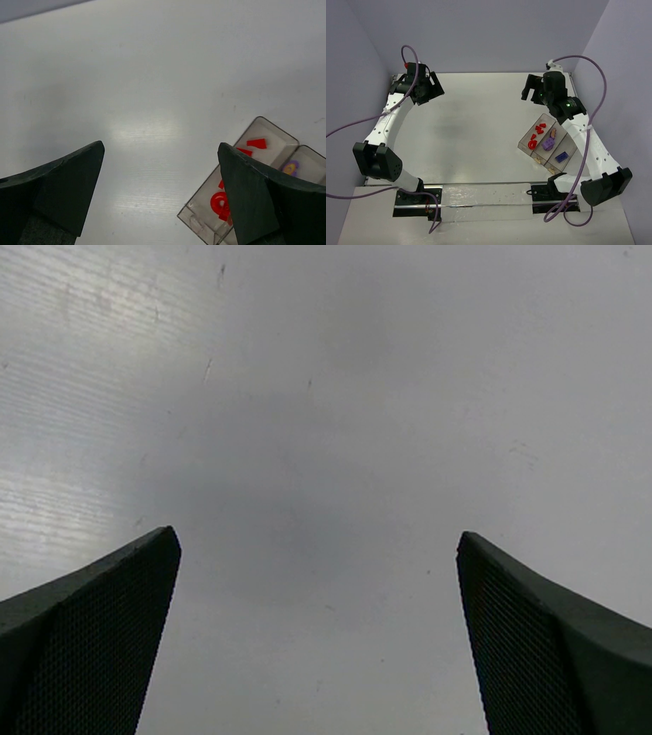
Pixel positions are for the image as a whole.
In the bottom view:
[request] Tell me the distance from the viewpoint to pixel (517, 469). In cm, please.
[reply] 41.0
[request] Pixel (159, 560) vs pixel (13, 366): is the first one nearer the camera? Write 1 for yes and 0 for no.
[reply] 1
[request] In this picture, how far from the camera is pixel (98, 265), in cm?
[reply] 30.6
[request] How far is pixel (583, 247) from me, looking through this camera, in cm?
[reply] 38.4
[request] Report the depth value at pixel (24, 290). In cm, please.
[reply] 29.9
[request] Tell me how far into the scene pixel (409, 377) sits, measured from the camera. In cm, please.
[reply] 37.0
